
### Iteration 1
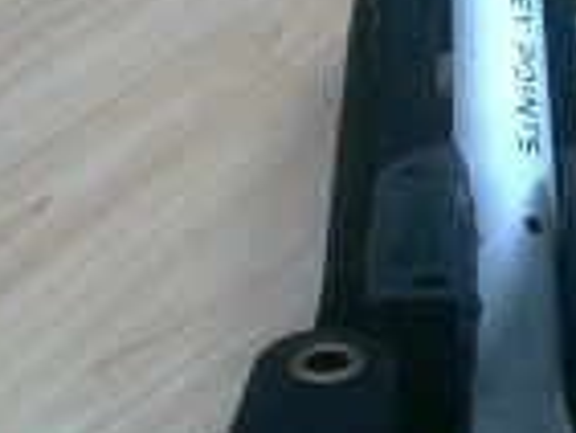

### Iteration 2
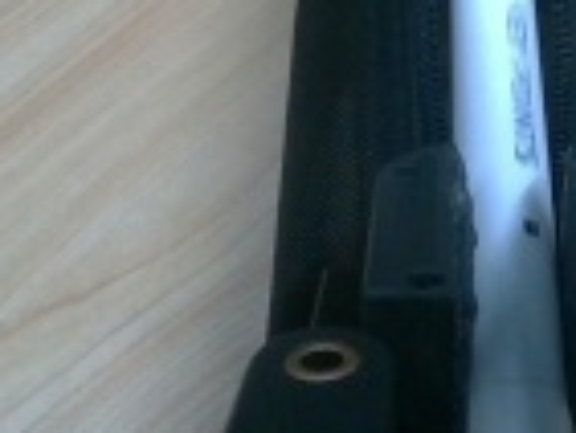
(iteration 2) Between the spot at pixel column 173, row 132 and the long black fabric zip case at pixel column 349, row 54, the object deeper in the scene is the spot at pixel column 173, row 132.
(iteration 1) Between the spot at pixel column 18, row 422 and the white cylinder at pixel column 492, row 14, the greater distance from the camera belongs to the spot at pixel column 18, row 422.
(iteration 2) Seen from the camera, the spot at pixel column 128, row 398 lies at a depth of 18.4cm.
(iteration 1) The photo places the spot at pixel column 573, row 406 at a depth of 9.0cm.
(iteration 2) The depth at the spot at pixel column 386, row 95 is 11.8cm.
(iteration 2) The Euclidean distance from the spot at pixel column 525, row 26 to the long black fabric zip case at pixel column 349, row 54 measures 2.9cm.
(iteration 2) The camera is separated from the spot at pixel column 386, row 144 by 11.3cm.
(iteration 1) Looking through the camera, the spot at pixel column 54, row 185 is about 28.4cm away.
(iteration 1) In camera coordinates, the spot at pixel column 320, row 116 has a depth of 28.7cm.
